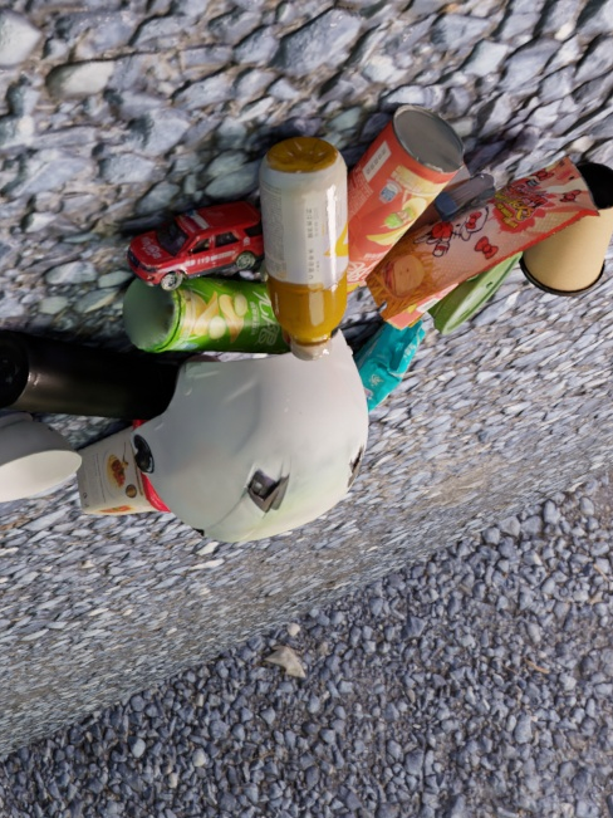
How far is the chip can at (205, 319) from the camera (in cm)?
106.9
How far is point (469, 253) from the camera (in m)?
0.996
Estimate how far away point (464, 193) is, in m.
1.004
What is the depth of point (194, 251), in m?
0.914
